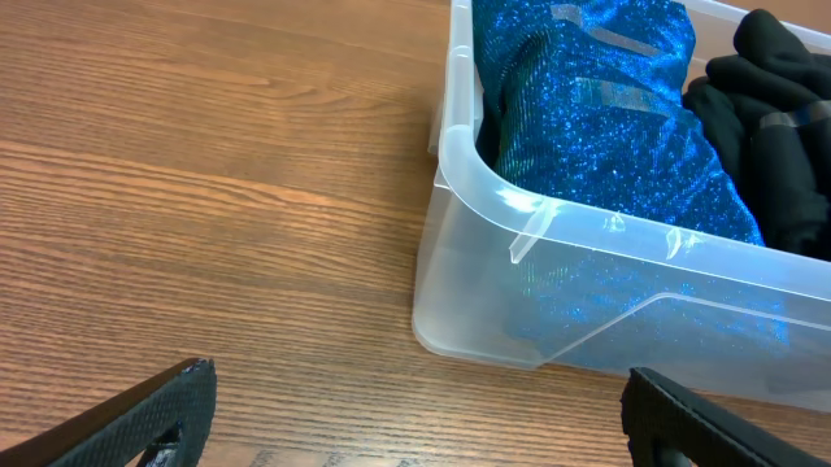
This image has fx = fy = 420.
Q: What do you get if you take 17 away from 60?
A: Taking 17 away from 60 leaves 43.
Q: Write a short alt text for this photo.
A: A clear plastic bin holding shiny blue and black fabric sits on a wooden surface.
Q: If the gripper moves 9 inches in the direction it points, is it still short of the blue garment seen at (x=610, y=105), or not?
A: No
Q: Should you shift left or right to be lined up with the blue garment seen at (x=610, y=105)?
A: Right
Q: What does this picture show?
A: It shows a see-through plastic container with blue and black cloth items in it, seen from above a wooden surface with gripper fingers at the bottom edge.
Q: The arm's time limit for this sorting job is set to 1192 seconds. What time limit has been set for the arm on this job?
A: The time limit is 1192 seconds.
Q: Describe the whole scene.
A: A translucent plastic bin stands on a brown wood-grain surface, toward the right of the view. Inside it are a shiny blue piece of fabric and a bundled black one. Two dark gripper fingers reach in from the bottom corners, and the left side of the surface is bare.
